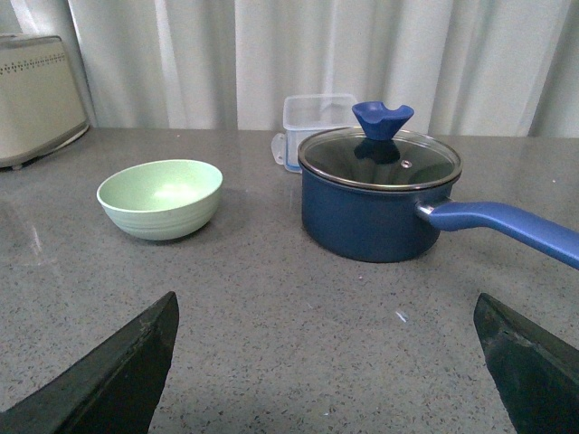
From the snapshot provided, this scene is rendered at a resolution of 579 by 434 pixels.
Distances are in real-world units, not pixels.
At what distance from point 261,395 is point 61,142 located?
2.091 feet

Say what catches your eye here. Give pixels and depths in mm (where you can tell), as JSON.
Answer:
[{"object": "long blue handle", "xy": [507, 221], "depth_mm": 260}, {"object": "glass lid", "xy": [380, 158]}]

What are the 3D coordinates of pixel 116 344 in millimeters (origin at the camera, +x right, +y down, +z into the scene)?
(-37, 26, 76)

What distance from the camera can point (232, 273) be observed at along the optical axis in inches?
13.93

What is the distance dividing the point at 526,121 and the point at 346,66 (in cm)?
38.0

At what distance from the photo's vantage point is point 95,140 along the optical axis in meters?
0.700

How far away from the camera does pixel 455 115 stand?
2.421 ft

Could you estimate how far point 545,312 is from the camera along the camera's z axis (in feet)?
1.009

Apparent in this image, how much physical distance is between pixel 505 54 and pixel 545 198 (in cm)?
31.3

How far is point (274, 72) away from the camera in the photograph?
701 millimetres

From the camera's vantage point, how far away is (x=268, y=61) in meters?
0.685

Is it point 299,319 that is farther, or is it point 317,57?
point 317,57

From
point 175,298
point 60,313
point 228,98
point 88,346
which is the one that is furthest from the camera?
point 228,98

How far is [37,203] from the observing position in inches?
18.81

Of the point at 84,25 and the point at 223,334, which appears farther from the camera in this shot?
the point at 84,25

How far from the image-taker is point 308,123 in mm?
738

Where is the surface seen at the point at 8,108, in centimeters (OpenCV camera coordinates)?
(-42.4, -17.0, 53.8)

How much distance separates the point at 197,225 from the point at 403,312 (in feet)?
0.737
